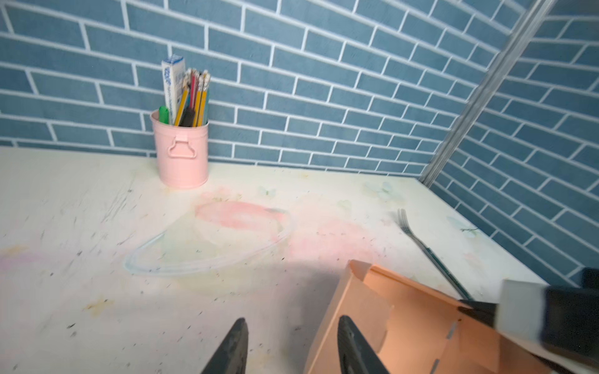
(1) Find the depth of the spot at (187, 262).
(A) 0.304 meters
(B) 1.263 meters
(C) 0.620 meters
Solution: A
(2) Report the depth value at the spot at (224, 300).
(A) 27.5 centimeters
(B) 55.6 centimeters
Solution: A
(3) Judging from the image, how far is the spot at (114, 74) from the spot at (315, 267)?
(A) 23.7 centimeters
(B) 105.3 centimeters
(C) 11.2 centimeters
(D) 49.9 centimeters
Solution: D
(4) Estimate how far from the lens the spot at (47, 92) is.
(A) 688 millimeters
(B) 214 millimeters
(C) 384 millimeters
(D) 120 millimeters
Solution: C
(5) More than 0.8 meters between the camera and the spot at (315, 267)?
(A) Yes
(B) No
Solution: B
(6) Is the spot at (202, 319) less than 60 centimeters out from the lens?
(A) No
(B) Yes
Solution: B
